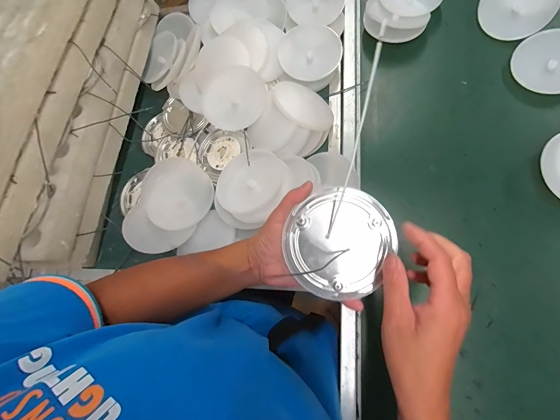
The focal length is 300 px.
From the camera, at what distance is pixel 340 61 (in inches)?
20.26

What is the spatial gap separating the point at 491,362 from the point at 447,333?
0.258 metres

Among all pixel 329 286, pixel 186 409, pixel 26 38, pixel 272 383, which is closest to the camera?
pixel 186 409

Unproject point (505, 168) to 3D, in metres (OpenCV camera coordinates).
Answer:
(0.345, -0.064, 0.433)

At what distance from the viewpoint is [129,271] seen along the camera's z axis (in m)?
0.348

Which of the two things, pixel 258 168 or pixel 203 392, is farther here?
pixel 258 168

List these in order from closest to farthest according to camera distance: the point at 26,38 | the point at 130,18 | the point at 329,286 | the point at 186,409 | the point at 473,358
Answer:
1. the point at 186,409
2. the point at 329,286
3. the point at 473,358
4. the point at 26,38
5. the point at 130,18

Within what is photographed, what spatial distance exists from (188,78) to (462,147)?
489mm

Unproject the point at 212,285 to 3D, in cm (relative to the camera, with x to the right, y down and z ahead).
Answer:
(-7.1, 7.9, 33.1)

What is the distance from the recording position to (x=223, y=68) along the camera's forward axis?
50.2 cm

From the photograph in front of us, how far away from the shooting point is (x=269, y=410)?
0.235 meters

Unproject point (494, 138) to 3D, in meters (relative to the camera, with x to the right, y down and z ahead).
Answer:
(0.341, -0.115, 0.448)

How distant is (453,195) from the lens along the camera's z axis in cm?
44.9

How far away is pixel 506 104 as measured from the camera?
45.5 cm

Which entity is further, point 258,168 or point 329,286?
point 258,168

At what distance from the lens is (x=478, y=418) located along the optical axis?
1.252ft

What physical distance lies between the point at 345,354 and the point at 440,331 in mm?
242

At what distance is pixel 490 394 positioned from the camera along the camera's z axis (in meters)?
0.380

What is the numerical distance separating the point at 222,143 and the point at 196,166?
0.203 ft

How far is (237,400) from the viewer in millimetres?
222

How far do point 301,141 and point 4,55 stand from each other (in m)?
0.449

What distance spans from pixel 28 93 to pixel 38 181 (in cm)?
12.5

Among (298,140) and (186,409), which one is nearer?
(186,409)
